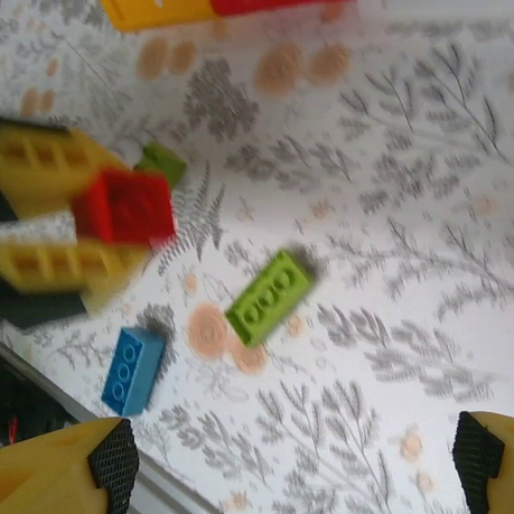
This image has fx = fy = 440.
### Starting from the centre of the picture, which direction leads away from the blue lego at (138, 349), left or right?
Right

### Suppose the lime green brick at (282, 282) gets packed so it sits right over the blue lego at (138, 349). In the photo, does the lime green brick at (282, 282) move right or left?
Left

